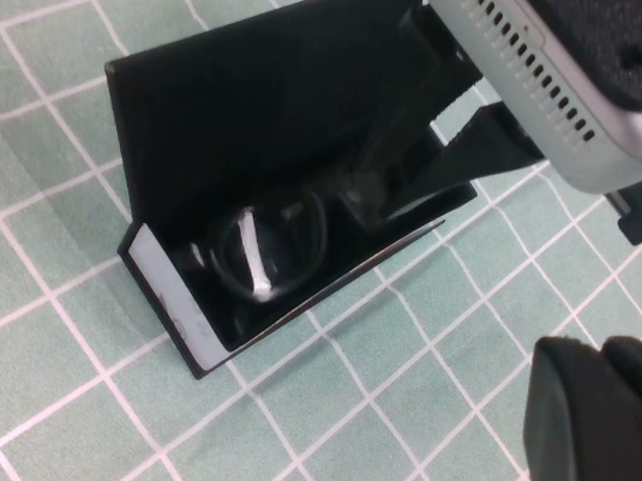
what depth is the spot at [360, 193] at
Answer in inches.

about 13.0 inches

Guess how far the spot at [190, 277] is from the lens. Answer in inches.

about 11.3 inches

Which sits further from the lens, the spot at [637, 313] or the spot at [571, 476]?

the spot at [637, 313]

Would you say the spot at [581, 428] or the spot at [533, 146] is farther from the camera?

the spot at [533, 146]

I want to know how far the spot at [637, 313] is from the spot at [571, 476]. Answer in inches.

about 15.4 inches

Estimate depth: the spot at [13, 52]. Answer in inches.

about 13.0 inches

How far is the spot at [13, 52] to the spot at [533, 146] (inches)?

about 9.4 inches

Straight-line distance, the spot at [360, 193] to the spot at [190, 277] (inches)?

about 3.6 inches

